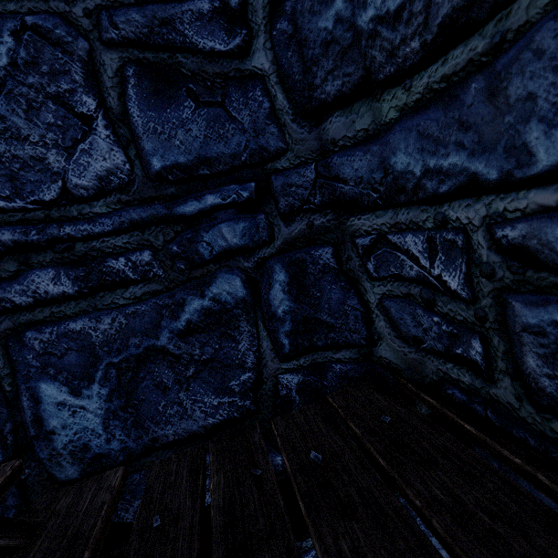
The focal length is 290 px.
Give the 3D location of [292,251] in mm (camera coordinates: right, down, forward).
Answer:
(73, -148, 1559)

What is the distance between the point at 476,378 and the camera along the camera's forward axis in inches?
41.8

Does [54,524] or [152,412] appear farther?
[152,412]

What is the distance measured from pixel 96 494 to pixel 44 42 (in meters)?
1.87

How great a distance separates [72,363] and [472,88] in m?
1.84

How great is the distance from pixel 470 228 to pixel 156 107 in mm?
1419

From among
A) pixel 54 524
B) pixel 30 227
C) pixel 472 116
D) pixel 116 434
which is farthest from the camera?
pixel 116 434

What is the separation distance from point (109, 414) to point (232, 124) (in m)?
1.55

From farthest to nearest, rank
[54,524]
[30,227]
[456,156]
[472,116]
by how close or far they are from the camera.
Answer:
[30,227] > [54,524] > [456,156] > [472,116]

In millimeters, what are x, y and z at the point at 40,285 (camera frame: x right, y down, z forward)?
(-1074, 28, 1322)

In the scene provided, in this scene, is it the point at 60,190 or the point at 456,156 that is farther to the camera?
the point at 60,190

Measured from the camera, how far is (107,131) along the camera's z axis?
1.33 m

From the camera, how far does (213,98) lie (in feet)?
4.65

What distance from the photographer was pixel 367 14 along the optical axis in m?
1.06

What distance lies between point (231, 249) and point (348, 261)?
0.61m

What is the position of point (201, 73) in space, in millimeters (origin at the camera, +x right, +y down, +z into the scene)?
(-375, -992, 1396)

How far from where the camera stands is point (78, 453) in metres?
1.42

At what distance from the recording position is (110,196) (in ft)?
4.44

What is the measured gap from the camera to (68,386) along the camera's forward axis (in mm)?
1383

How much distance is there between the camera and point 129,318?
1417 millimetres

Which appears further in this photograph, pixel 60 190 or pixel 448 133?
pixel 60 190

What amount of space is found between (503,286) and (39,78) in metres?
1.95

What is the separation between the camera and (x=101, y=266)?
4.50ft
